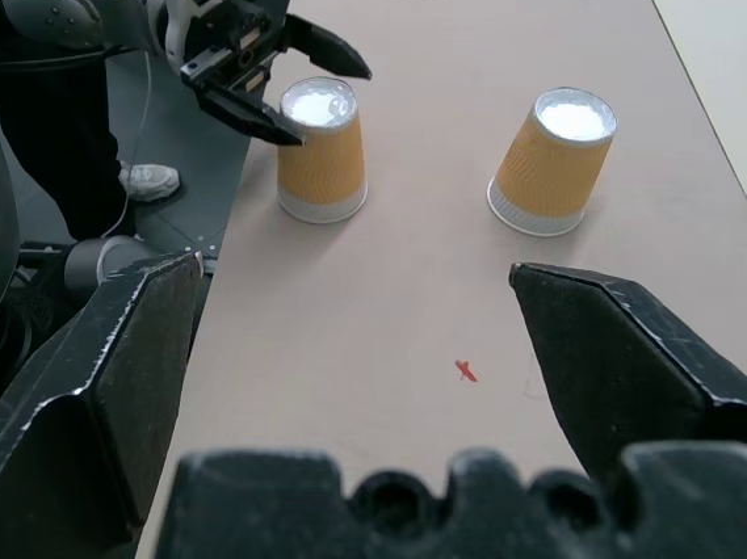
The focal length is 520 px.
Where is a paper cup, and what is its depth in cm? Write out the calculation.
Pixel: (541, 185)
Edge pixels: (521, 229), (589, 93)
Apparent size = sqrt((589 - 521)**2 + (229 - 93)**2) = 152 px
Actual size ~ 10.1 cm
Distance = focal length * actual size / apparent size = 520 * 10.1 / 152 = 34.6 cm
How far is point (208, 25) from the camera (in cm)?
32.9
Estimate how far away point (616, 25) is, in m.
0.542
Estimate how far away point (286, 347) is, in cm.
33.1
